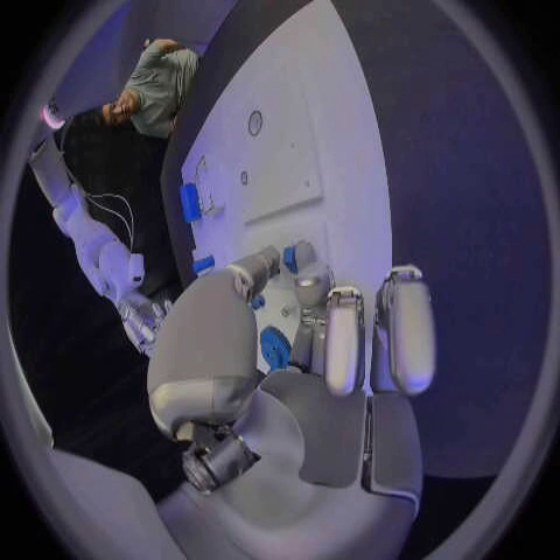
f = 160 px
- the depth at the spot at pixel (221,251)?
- About 25.3cm.
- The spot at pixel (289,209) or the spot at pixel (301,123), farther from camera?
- The spot at pixel (289,209).
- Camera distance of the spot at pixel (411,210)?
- About 8.3cm.
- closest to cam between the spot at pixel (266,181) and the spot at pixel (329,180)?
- The spot at pixel (329,180).
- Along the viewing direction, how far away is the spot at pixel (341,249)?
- About 12.5cm.
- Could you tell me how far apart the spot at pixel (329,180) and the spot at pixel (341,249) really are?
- About 4.6cm.
